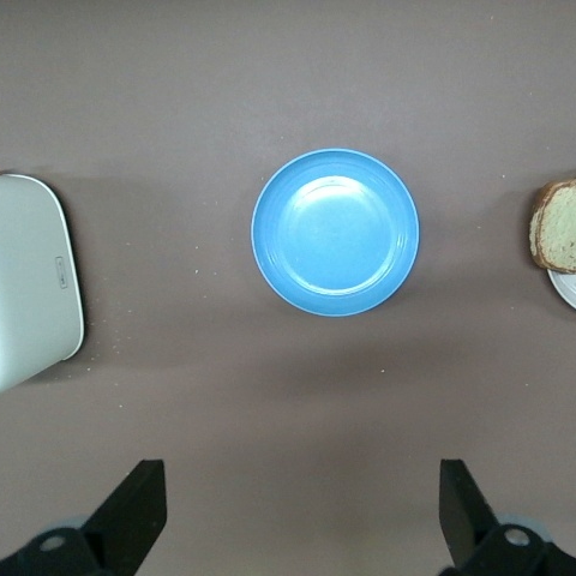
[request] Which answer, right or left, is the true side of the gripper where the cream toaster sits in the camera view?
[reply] left
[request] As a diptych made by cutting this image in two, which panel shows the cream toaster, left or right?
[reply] left
